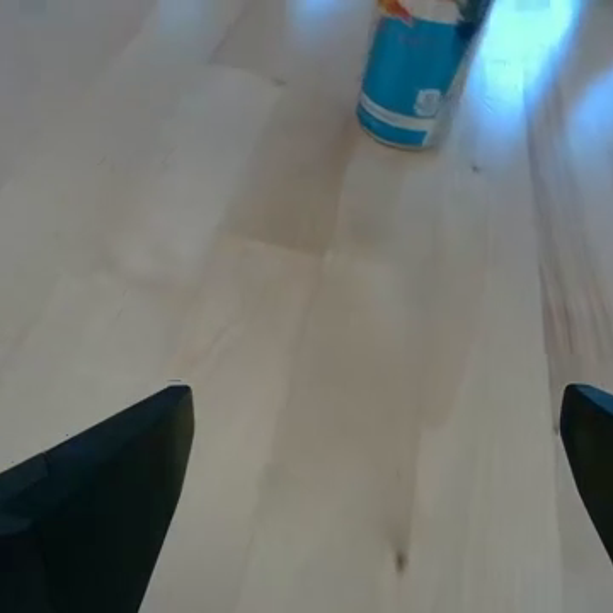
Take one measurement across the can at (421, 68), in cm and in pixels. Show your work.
Actual span ~ 4.6 cm
Opposite edges: (369, 58), (462, 77)
Span in the image = sqrt((462 - 369)**2 + (77 - 58)**2) = 95 px
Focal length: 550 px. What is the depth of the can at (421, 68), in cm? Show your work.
Depth = focal length * actual span / span in the image = 550 * 4.6 / 95 = 26.6 cm
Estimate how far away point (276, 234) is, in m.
0.237
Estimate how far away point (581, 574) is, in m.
0.166
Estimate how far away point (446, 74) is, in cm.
25.9
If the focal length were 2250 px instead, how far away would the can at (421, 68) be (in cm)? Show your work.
Depth = focal length * actual span / span in the image = 2250 * 4.6 / 95 = 108.9 cm
